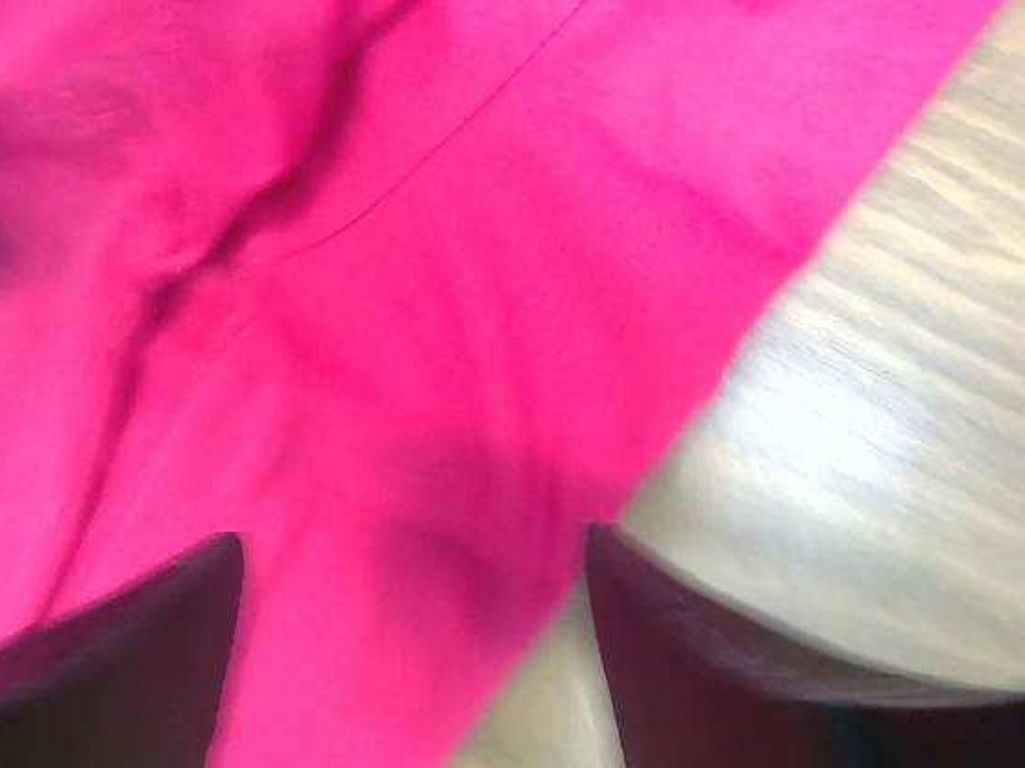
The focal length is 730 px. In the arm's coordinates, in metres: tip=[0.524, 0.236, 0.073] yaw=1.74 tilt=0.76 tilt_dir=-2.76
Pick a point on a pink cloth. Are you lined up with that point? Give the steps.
Pink cloth: at (362, 285)
Going straight down, the gripper lands at: (448, 502)
Gap right in the picture ≈ -0.021 m
Gap up in the picture ≈ 0.054 m
Picture right, in the arm's axes = (cos(yaw), sin(yaw)) = (cos(1.74), sin(1.74)) = (-0.168, 0.986)
Picture up, in the arm's axes = (-sin(yaw), cos(yaw)) = (-0.986, -0.168)
Move = gap right * picture right + gap up * picture up = -0.021 * (-0.168, 0.986) + 0.054 * (-0.986, -0.168) = (-0.050, -0.030) m
Goal = tip + move = (0.524, 0.236) + (-0.050, -0.030) = (0.474, 0.206) m
Length of the move = sqrt((-0.050)^2 + (-0.030)^2) = 0.058 m
Lined up (within 0.02 m)? 0.058 >= 0.02, so no
